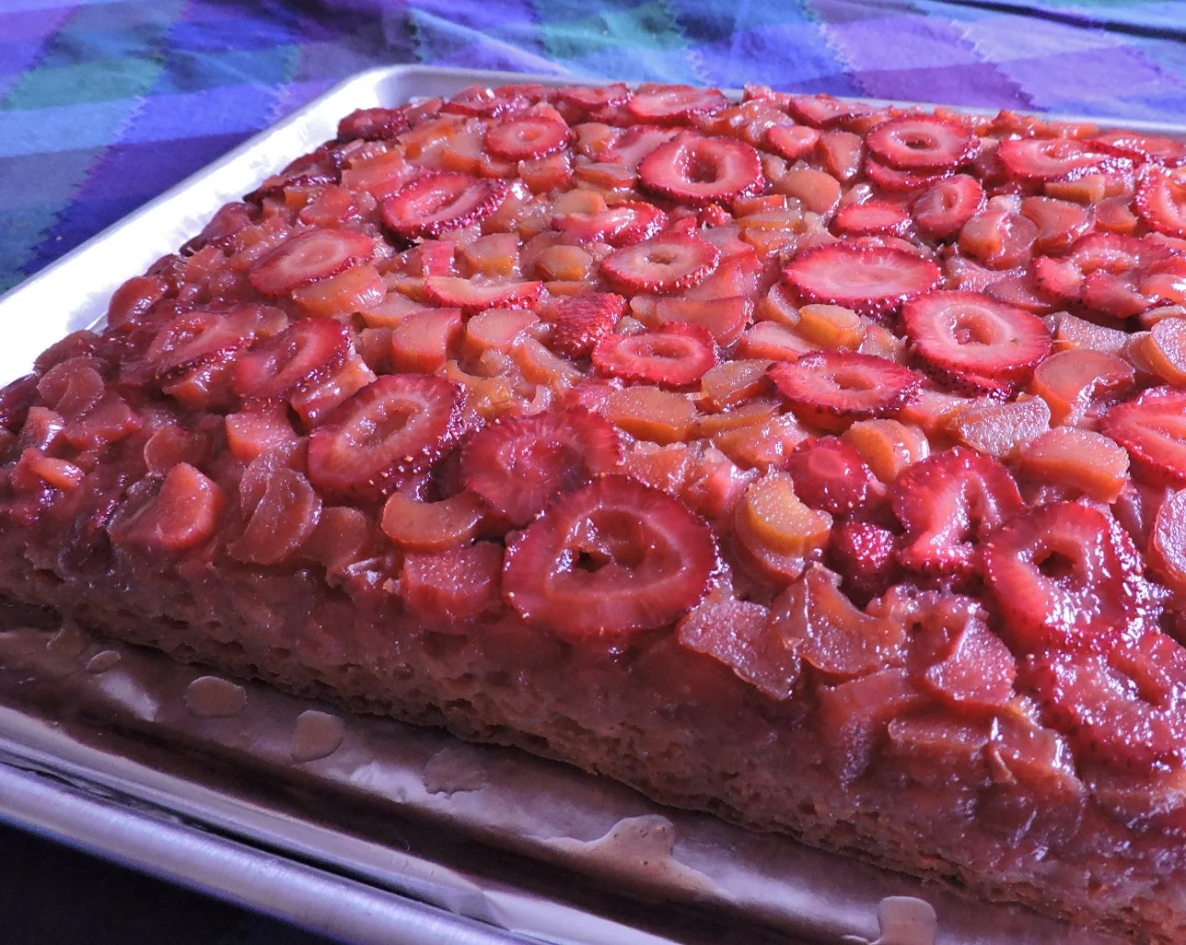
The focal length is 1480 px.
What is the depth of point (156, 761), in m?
0.261
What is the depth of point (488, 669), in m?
0.246
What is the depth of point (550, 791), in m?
0.255
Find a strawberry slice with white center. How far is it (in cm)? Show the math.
Pixel: (610, 564)
Edges: (503, 585), (715, 542)
Apparent size = √((715 - 503)² + (585 - 542)²) = 216 px
True size ≈ 3.4 cm
Distance from the camera = focal length · true size / apparent size = 1480 · 3.4 / 216 = 23.3 cm
